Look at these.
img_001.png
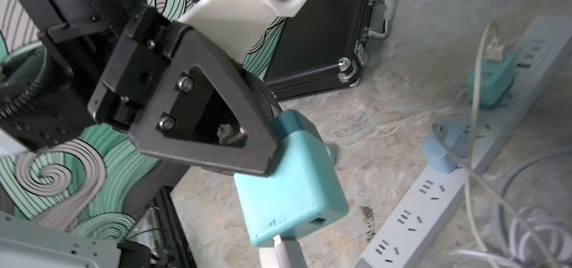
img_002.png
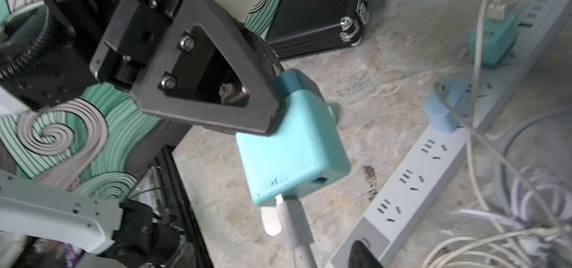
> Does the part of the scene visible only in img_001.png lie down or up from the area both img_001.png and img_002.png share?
Up
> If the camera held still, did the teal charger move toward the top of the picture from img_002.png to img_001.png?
No
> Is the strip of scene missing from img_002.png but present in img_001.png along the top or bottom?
Top
